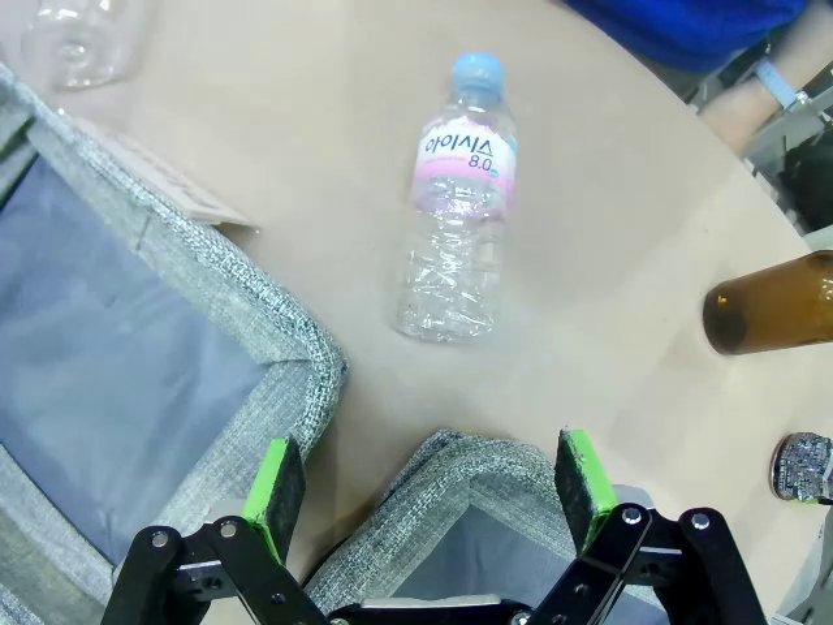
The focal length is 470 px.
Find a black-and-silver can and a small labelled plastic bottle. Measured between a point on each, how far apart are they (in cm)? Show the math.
Black-and-silver can: pixel (803, 466), depth ≈ 26.6 cm
Small labelled plastic bottle: pixel (458, 195), depth ≈ 22.8 cm
Offset across the image ≈ 33.3 cm
Depth offset = 26.6 − 22.8 = 3.8 cm
Straight-line distance = √(offset across the image² + depth offset²) = √(33.3² + 3.8²) = 33.5 cm
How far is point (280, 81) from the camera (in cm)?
27.3
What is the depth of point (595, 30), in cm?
31.7
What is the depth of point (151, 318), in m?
0.238
